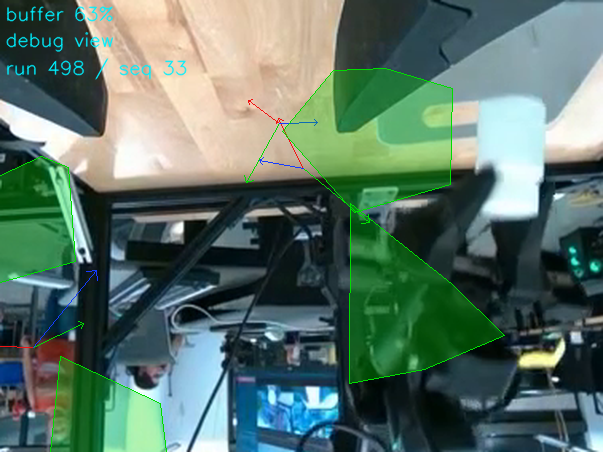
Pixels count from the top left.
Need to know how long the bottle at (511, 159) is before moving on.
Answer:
7.5 cm
